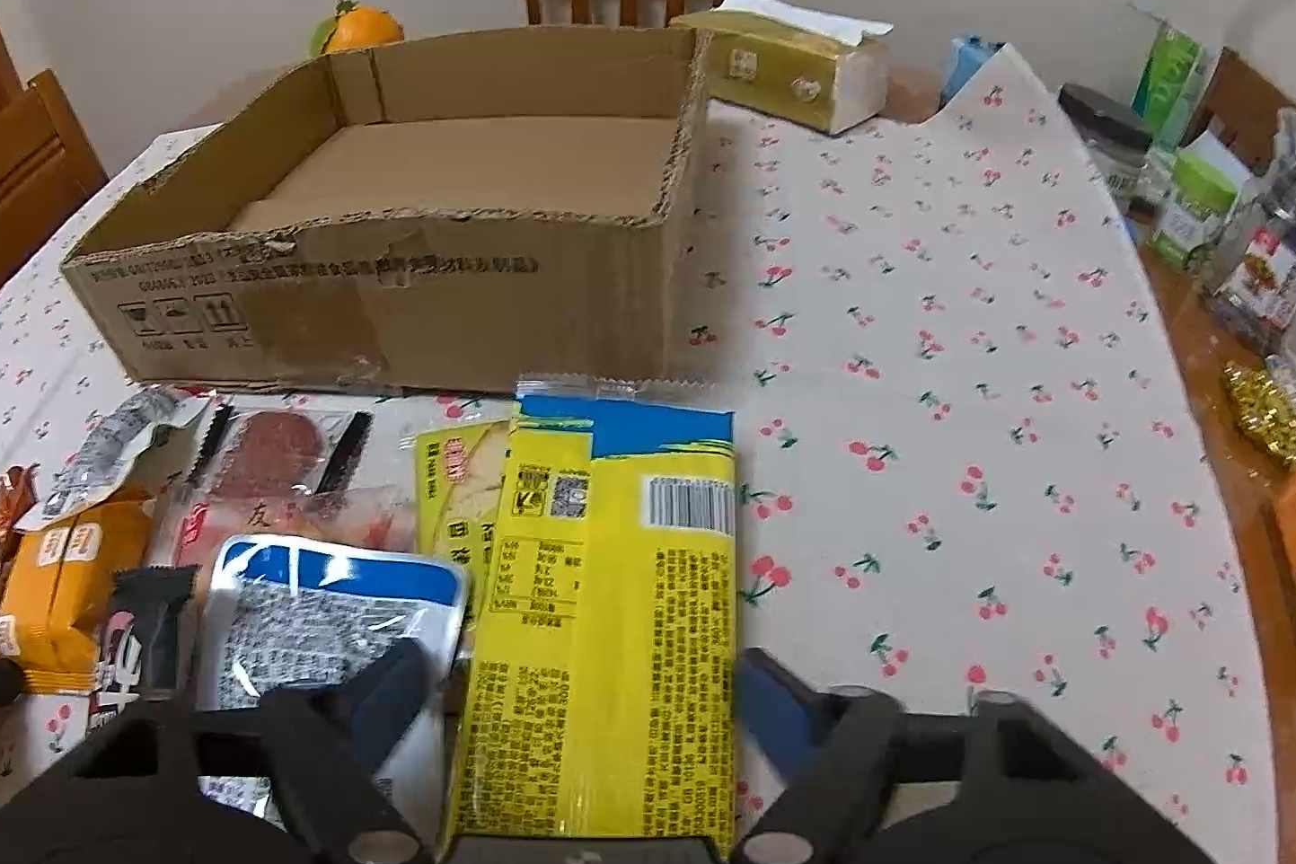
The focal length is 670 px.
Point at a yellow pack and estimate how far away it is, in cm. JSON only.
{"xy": [597, 700], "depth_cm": 14.6}
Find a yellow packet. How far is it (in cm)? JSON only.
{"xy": [58, 587], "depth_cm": 17.4}
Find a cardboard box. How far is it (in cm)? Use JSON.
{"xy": [333, 222], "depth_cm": 18.0}
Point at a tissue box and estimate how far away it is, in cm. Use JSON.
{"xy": [812, 68], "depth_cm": 33.4}
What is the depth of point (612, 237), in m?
0.173
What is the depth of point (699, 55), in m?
0.274
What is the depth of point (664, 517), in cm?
17.4
